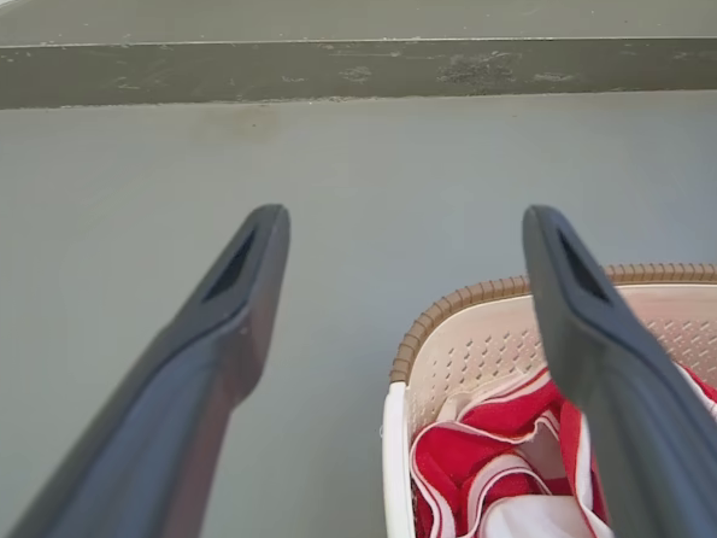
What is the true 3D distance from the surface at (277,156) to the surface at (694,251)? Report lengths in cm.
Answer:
Close to 40.7 cm.
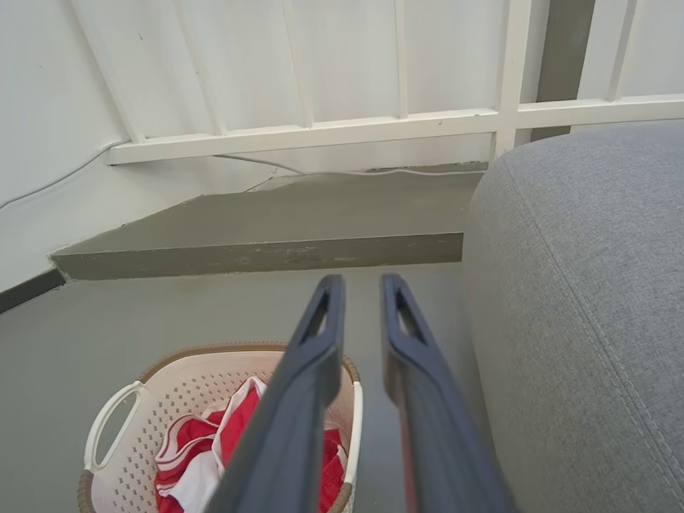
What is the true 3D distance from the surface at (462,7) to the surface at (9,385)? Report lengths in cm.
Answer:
Close to 120.2 cm.
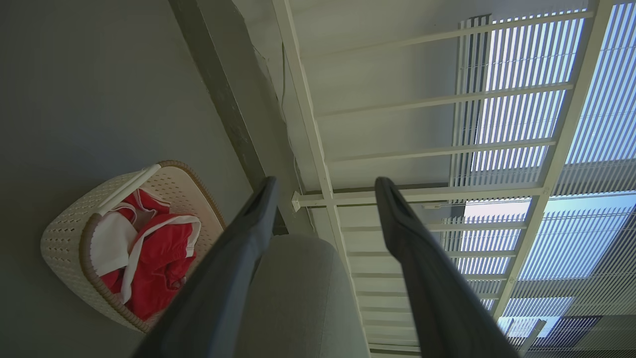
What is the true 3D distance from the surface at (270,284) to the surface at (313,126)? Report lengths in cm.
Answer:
Close to 53.1 cm.
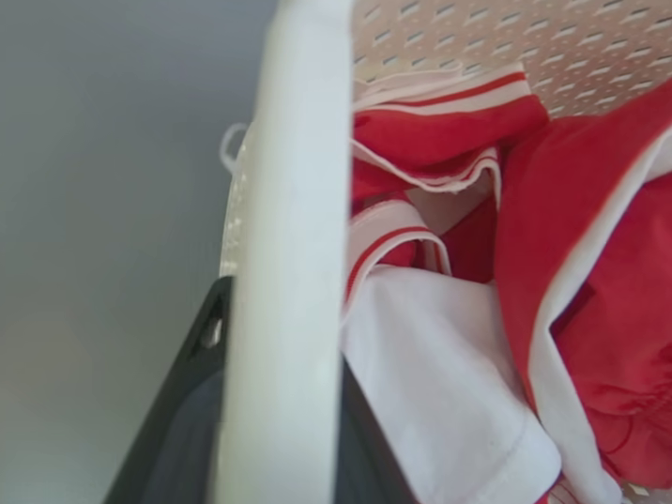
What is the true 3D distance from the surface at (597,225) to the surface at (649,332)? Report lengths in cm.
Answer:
Close to 4.9 cm.
